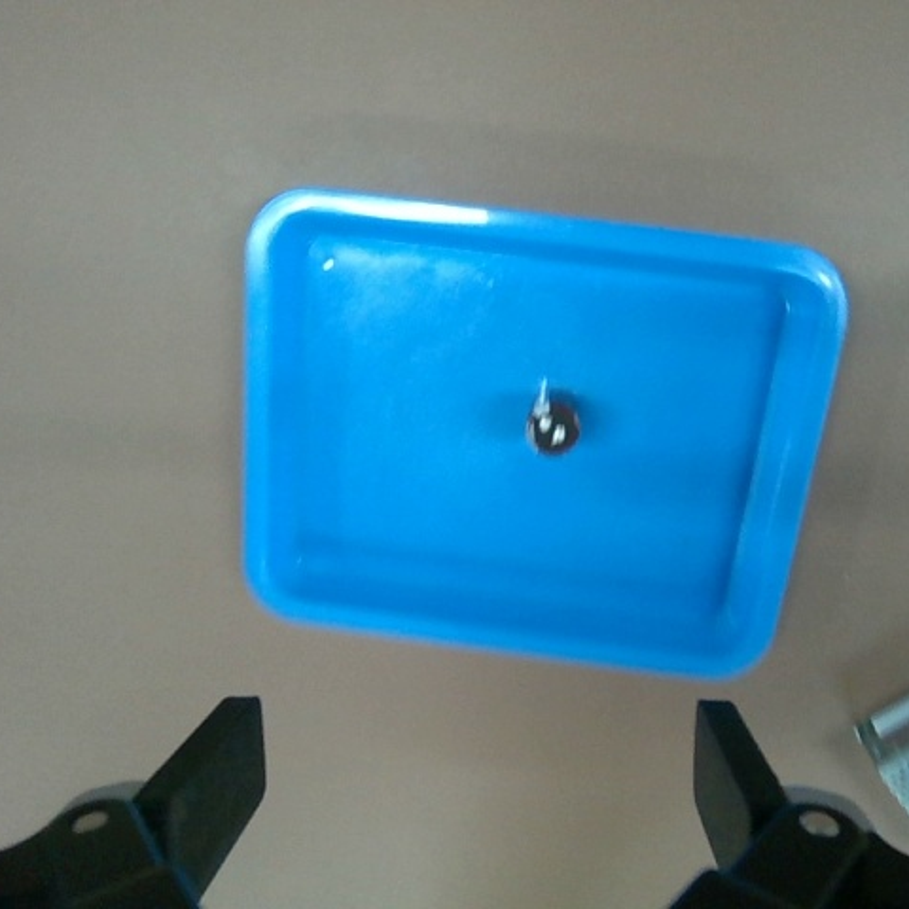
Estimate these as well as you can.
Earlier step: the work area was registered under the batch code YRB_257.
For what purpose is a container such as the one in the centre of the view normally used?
It is normally used to hold, organise or carry small items.
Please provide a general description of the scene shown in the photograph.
A blue rectangular tray with rounded corners rests on a plain brownish-grey surface, and a small dark, shiny round object with a pale, pointed part lies inside it. Two black gripper fingers are visible at the lower left and lower right. A partly visible silvery object appears at the right edge.
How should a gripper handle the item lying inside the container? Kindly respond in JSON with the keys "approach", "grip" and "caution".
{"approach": "from directly above", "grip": "gentle pinch on opposite sides of the rounded part", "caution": "avoid striking the container floor and watch for rolling or slipping"}
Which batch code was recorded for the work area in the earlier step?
The recorded batch code was YRB_257.
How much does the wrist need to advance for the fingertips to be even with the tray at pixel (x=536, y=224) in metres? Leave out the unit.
0.247
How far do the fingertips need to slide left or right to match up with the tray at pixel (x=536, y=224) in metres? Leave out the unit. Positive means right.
0.016
